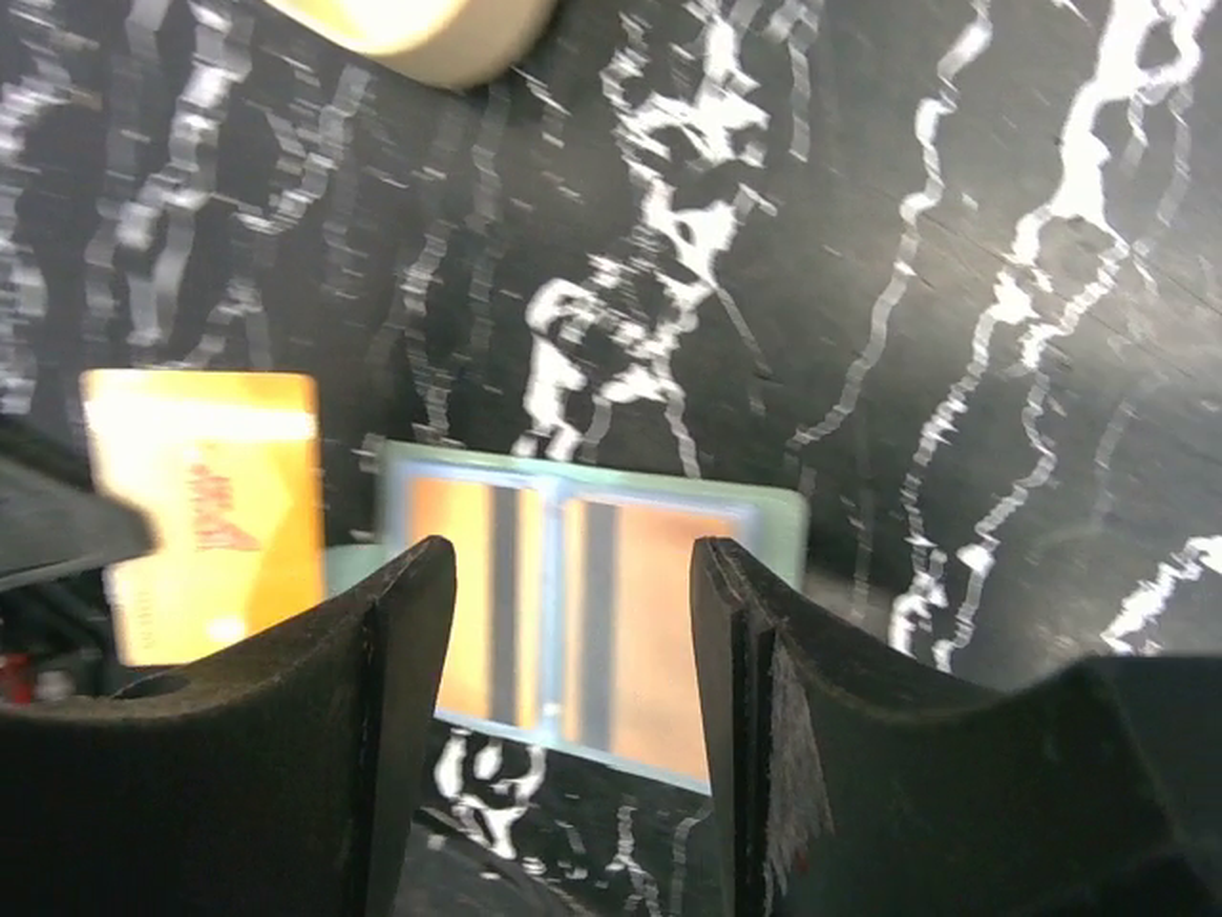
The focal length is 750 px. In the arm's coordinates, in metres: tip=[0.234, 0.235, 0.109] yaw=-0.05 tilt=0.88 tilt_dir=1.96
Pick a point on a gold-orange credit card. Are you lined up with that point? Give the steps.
Gold-orange credit card: at (205, 449)
Where the gripper would land if lowered straight down: (710, 493)
Offset right in the picture ≈ -0.113 m
Offset up in the picture ≈ 0.014 m
Picture right, in the arm's axes = (cos(yaw), sin(yaw)) = (cos(-0.05), sin(-0.05)) = (0.999, -0.050)
Picture up, in the arm's axes = (-sin(yaw), cos(yaw)) = (0.050, 0.999)
Move = offset right * picture right + offset up * picture up = -0.113 * (0.999, -0.050) + 0.014 * (0.050, 0.999) = (-0.112, 0.020) m
New position = tip + move = (0.234, 0.235) + (-0.112, 0.020) = (0.122, 0.255) m
Length of the move = sqrt((-0.112)^2 + 0.020^2) = 0.114 m
Lined up (within 0.02 m)? 0.114 >= 0.02, so no
